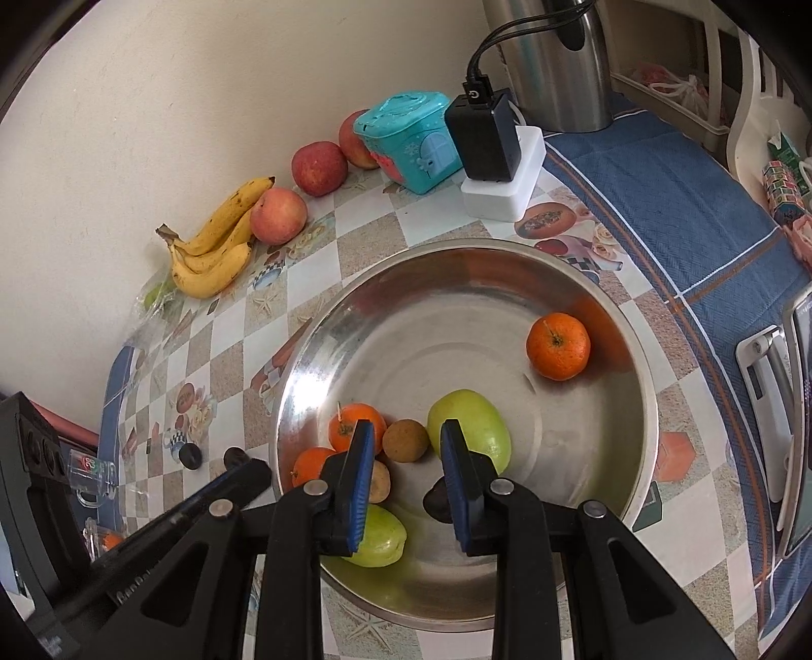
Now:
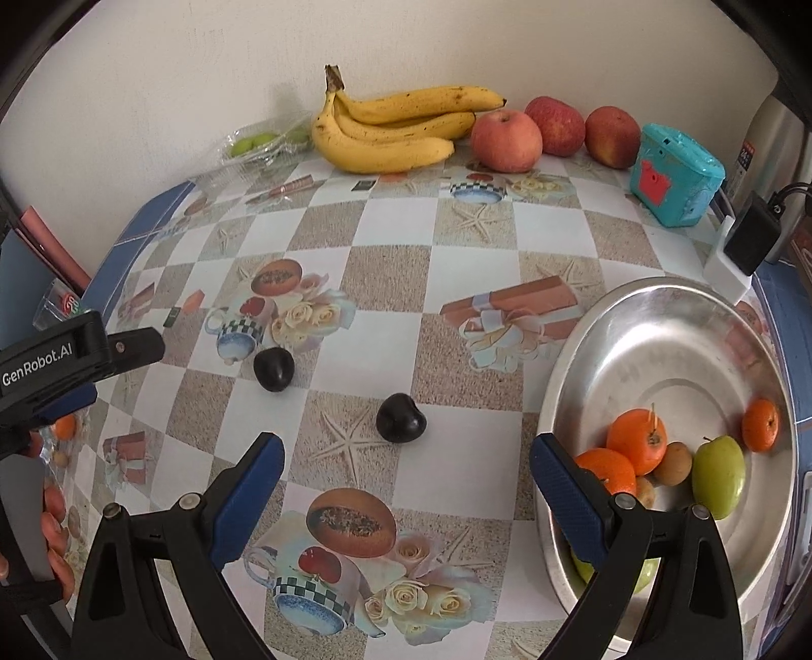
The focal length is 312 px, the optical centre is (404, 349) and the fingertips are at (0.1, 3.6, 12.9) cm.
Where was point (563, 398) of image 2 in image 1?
[286, 422]
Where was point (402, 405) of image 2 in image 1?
[232, 453]
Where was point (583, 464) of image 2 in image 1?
[295, 469]
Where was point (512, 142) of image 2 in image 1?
[269, 222]
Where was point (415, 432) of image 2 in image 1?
[240, 468]
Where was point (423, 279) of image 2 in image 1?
[241, 367]
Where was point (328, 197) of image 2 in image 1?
[197, 326]
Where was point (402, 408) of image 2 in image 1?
[231, 455]
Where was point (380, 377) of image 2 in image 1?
[232, 441]
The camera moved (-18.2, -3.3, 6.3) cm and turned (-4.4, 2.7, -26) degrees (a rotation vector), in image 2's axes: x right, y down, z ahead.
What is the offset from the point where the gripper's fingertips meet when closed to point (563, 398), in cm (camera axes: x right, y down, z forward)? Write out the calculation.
Match in image 1: (286, 422)
Lens distortion: too large to triangulate
Depth ≈ 13.9 cm
Right of the camera ≈ 7.9 cm
Down from the camera ≈ 2.4 cm
Offset = (right, down, depth) - fingertips = (7.9, 2.4, 13.9) - (0.1, 3.6, 12.9) = (7.8, -1.2, 1.0) cm
Between the fingers? no
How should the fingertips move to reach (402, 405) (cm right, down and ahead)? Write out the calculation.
Match in image 1: (232, 453)
Lens distortion: too large to triangulate
Depth ≈ 16.0 cm
Right of the camera = (x - centre x) · depth / focal length = (402 - 404) · 16.0 / 312 = -0.1 cm
Down from the camera = (y - centre y) · depth / focal length = (405 - 349) · 16.0 / 312 = 2.9 cm
Offset = (right, down, depth) - fingertips = (-0.1, 2.9, 16.0) - (0.1, 3.6, 12.9) = (-0.2, -0.7, 3.1) cm
Between the fingers? no
